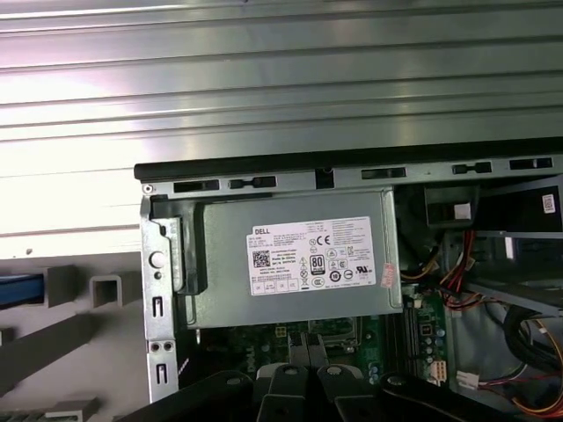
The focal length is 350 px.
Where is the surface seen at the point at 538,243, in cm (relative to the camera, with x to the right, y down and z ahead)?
(27.1, 2.9, 36.2)

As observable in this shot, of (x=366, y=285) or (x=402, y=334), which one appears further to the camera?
(x=402, y=334)

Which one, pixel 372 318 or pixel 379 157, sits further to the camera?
pixel 372 318

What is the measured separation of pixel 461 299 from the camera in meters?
0.346

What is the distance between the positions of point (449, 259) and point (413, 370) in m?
0.118

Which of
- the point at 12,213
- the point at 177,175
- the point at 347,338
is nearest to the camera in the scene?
the point at 177,175

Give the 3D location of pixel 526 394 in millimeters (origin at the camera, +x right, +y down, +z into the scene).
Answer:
(257, 188, 361)

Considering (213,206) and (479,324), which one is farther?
(479,324)

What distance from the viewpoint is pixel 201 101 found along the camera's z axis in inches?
14.92

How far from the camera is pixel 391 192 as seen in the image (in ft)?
0.715

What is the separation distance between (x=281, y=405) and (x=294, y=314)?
127mm

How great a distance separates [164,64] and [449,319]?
411 millimetres

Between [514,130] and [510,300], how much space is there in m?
0.216

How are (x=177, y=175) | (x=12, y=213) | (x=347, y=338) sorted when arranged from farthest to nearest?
(x=12, y=213) > (x=347, y=338) > (x=177, y=175)

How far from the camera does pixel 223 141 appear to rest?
1.239ft

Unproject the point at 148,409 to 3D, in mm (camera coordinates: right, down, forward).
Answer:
(-33, 48, 86)

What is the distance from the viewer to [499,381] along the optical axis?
1.173ft

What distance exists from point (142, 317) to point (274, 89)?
283 millimetres

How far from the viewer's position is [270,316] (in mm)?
214

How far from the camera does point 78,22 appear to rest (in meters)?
0.380

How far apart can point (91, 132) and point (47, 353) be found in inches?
8.83

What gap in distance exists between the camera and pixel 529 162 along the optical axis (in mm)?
212

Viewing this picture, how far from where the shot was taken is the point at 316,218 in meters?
0.216
